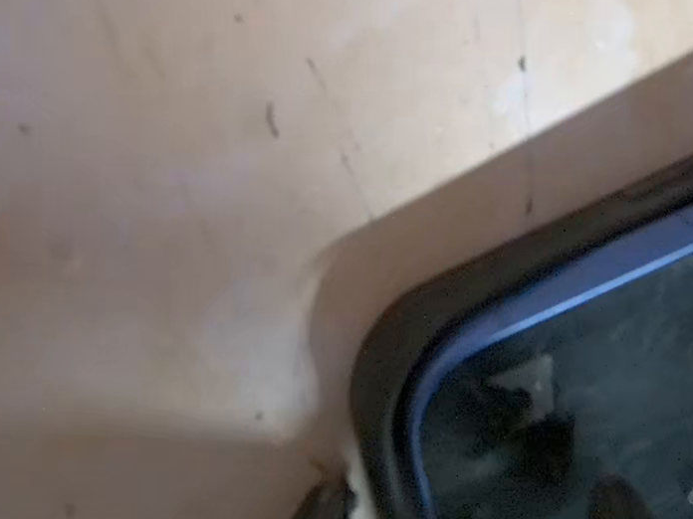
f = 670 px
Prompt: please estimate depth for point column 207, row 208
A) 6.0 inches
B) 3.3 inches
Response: B

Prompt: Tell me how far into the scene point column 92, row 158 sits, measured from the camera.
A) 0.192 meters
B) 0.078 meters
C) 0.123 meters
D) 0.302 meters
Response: B

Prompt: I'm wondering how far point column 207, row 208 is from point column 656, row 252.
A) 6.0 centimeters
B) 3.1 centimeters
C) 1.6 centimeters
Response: A

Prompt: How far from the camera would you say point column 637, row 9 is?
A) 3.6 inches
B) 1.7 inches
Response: A

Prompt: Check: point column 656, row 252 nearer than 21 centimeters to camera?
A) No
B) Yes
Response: B

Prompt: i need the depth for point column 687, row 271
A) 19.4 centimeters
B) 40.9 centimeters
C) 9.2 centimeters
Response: C

